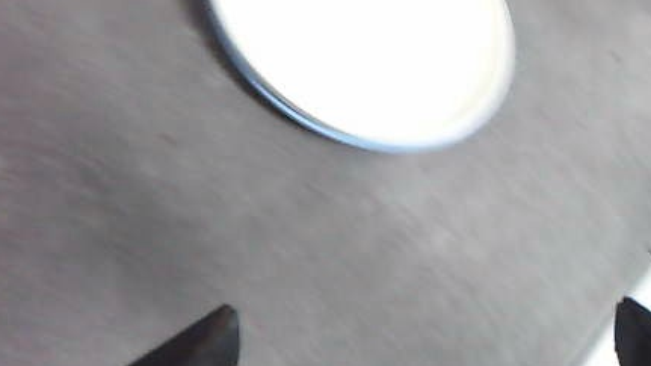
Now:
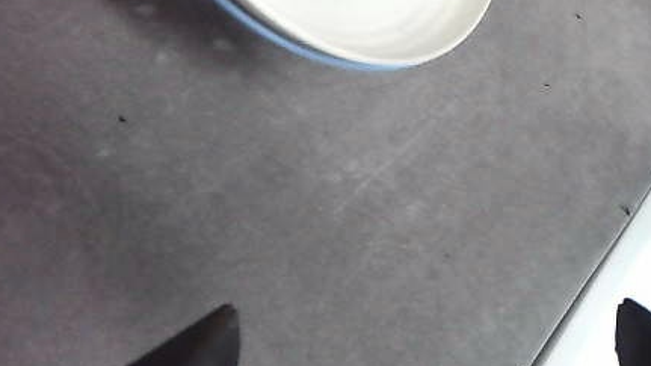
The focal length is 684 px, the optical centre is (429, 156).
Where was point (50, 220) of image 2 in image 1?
[92, 231]
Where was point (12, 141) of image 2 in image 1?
[62, 153]
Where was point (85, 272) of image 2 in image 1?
[121, 284]
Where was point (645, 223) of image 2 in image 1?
out of view
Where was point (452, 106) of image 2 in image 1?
[484, 140]
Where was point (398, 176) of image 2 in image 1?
[427, 206]
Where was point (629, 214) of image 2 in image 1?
out of view
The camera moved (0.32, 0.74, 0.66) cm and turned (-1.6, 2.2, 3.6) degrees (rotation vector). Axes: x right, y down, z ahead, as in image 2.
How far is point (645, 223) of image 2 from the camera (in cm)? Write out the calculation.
Same point in image 1: out of view, so can't triangulate
Estimated depth ≈ 49.0 cm
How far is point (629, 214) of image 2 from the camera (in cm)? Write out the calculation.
Same point in image 1: out of view, so can't triangulate
Estimated depth ≈ 48.7 cm
